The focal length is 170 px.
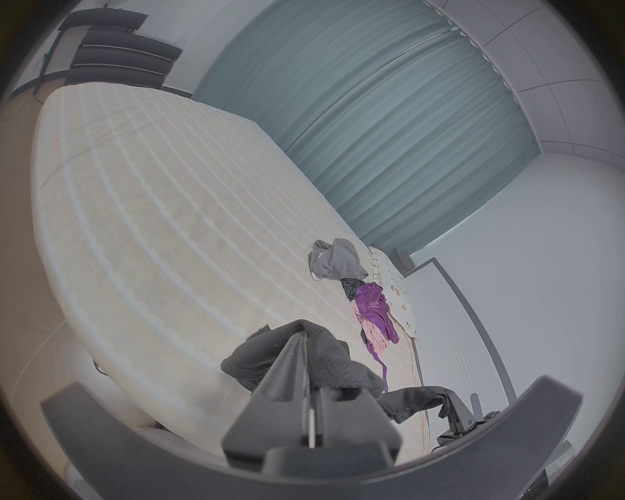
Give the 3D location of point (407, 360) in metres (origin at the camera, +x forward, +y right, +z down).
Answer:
(0.735, 0.513, 0.592)

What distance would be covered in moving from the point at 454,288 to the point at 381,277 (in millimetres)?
586

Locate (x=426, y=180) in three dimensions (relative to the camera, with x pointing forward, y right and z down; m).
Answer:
(1.353, 1.094, -0.669)

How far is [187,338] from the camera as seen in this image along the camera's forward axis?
19.7 cm

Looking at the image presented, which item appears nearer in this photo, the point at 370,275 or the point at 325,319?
the point at 325,319

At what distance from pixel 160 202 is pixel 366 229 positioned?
1709mm

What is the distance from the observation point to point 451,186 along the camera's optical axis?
51.51 inches

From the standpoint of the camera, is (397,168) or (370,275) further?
(397,168)

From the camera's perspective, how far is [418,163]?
1.305 metres

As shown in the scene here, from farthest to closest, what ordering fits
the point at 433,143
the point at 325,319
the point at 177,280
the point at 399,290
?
the point at 433,143
the point at 399,290
the point at 325,319
the point at 177,280

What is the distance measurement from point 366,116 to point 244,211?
1505 millimetres

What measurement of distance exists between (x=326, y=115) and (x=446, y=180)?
1.297 m

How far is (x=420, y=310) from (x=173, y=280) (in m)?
1.375

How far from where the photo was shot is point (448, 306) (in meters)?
0.903

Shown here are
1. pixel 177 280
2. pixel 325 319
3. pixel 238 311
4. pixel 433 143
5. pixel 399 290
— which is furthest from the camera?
pixel 433 143

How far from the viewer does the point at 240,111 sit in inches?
56.54

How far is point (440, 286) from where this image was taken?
1.077m

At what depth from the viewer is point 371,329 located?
576 mm

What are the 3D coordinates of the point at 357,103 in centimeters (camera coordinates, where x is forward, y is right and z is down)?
(119.6, 41.0, -133.1)

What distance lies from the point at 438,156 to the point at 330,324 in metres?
1.746

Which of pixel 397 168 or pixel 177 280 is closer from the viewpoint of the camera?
pixel 177 280

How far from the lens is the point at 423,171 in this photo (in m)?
1.325

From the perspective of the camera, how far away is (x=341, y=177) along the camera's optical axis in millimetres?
1546
